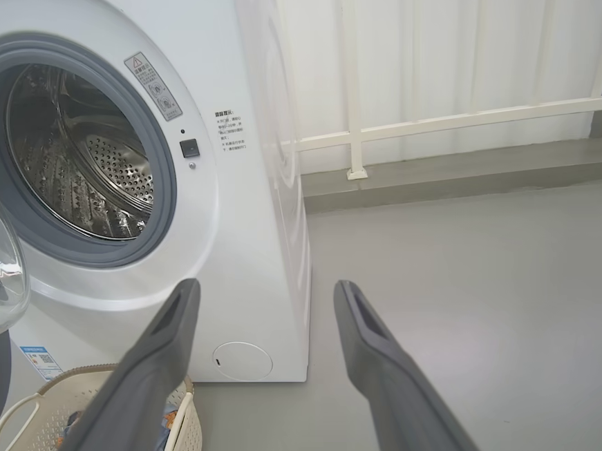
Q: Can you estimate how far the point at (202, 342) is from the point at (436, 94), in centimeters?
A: ~106.1 cm
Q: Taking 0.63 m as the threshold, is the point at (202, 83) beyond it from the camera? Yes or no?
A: No
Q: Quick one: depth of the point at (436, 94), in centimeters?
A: ~117.0 cm
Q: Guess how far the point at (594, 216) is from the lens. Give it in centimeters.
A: ~98.5 cm
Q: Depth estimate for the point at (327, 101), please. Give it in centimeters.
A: ~117.6 cm
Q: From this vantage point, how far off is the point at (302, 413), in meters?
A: ~0.567 m
